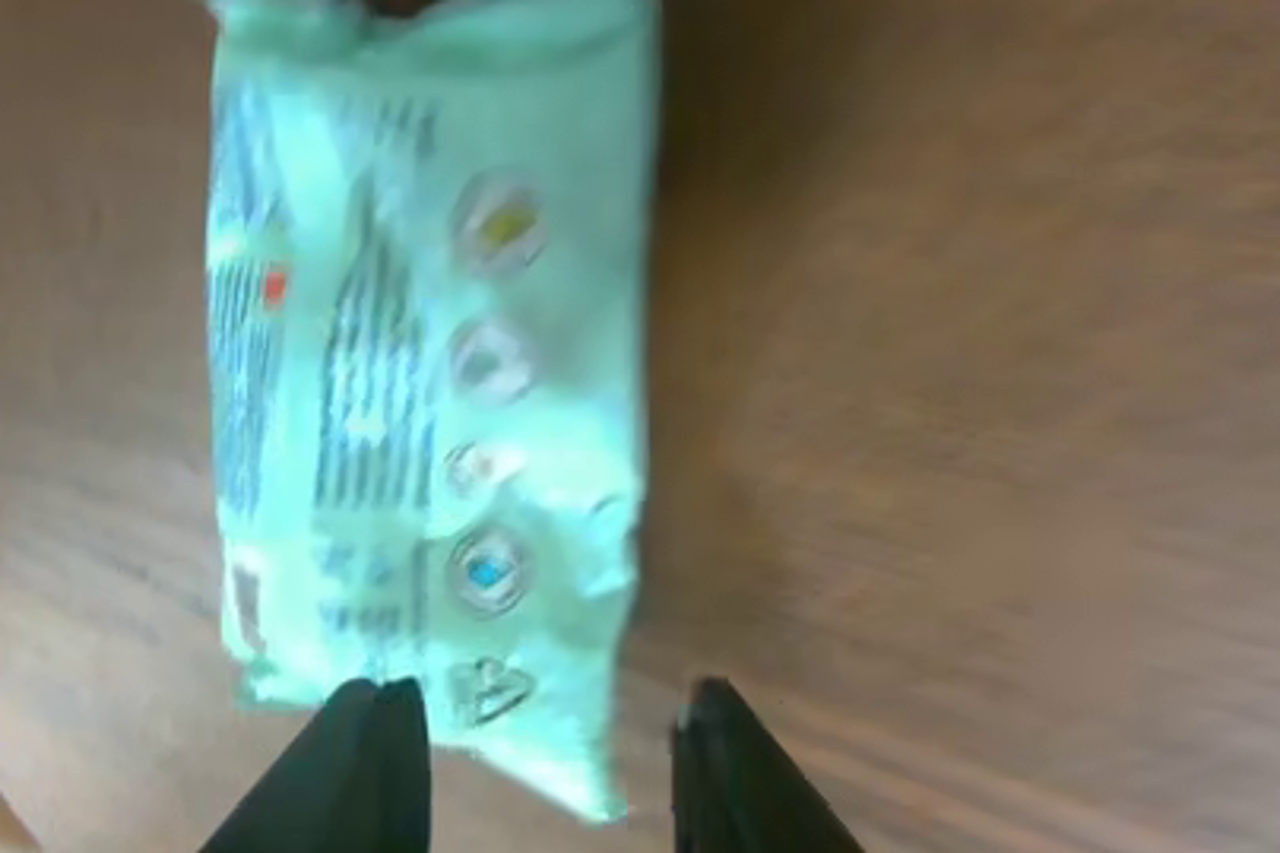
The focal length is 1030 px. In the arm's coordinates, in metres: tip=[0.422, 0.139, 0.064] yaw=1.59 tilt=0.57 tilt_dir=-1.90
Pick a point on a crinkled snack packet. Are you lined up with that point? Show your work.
Crinkled snack packet: at (432, 160)
Going straight down, the gripper lands at: (766, 494)
Gap right in the image ≈ -0.035 m
Gap up in the image ≈ 0.050 m
Image right, in the arm's axes = (cos(yaw), sin(yaw)) = (cos(1.59), sin(1.59)) = (-0.019, 1.000)
Image up, in the arm's axes = (-sin(yaw), cos(yaw)) = (-1.000, -0.019)
Move = gap right * image right + gap up * image up = -0.035 * (-0.019, 1.000) + 0.050 * (-1.000, -0.019) = (-0.049, -0.036) m
Target = tip + move = (0.422, 0.139) + (-0.049, -0.036) = (0.373, 0.103) m
Length of the move = sqrt((-0.049)^2 + (-0.036)^2) = 0.061 m
Lined up (within 0.02 m)? 0.061 >= 0.02, so no
